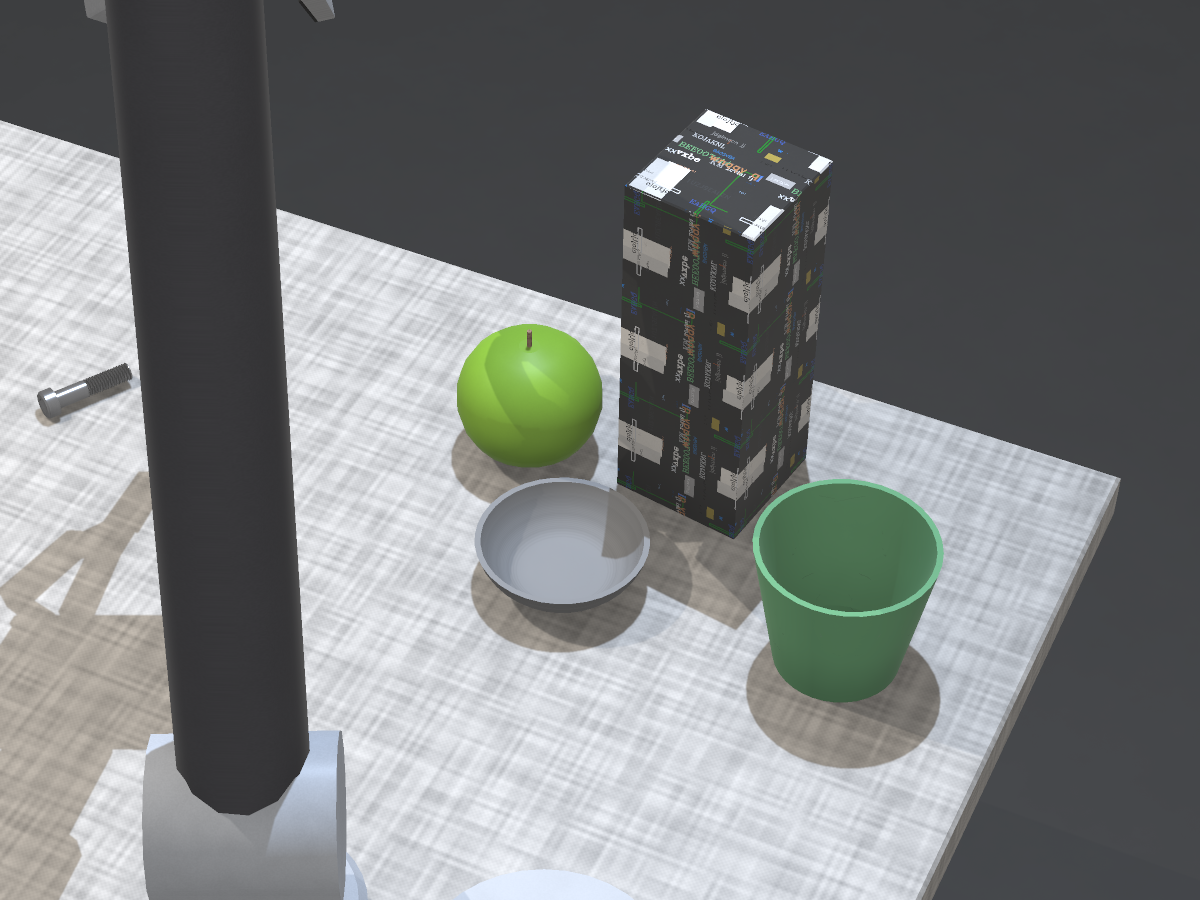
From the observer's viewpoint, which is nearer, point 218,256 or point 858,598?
point 218,256

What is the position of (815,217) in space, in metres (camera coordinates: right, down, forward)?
(0.104, -0.112, 1.330)

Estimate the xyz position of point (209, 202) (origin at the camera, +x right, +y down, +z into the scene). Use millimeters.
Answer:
(-139, -88, 987)

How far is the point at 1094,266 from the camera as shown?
262.5 cm

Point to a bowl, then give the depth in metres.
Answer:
[562,544], 1.406 metres

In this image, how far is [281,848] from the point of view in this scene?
1130 millimetres

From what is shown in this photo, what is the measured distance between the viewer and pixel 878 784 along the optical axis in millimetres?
1302

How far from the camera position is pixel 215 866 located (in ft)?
3.71

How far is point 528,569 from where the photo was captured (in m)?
1.39

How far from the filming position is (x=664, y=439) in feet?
4.59

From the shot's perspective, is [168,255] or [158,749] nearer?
[168,255]

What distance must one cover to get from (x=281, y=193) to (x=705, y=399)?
139.1 cm

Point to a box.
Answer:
(720, 319)

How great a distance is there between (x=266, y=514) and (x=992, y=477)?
1.679 feet

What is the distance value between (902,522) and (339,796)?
33.1cm

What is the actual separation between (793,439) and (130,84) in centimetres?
54.5

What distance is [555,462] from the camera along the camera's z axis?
1.43 meters

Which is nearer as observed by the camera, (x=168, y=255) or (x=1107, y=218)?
(x=168, y=255)

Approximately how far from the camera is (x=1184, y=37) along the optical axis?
9.489ft
